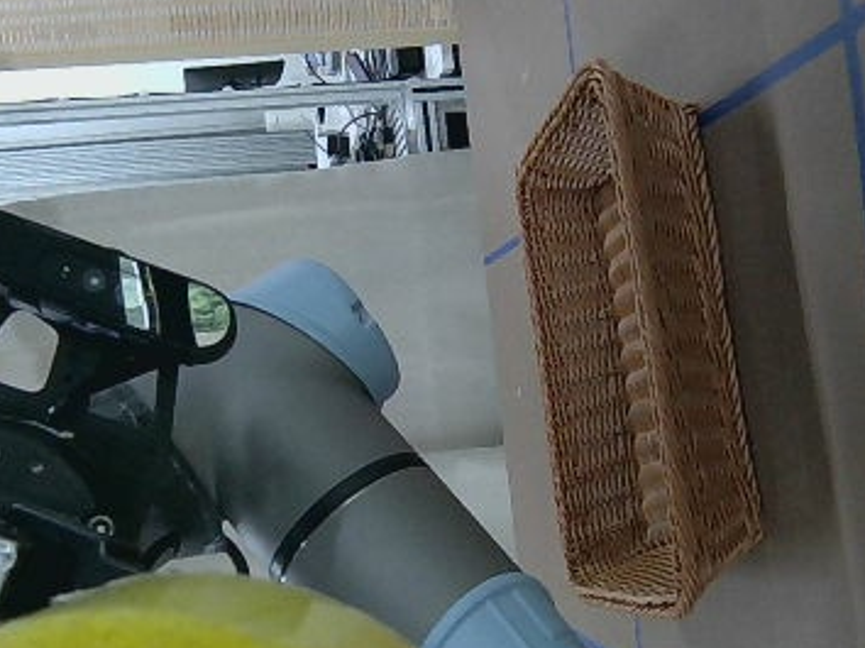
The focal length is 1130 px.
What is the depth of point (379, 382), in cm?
48.0
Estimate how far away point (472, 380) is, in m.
1.88
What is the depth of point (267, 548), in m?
0.45
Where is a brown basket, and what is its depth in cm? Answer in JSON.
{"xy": [599, 355], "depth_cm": 86.6}
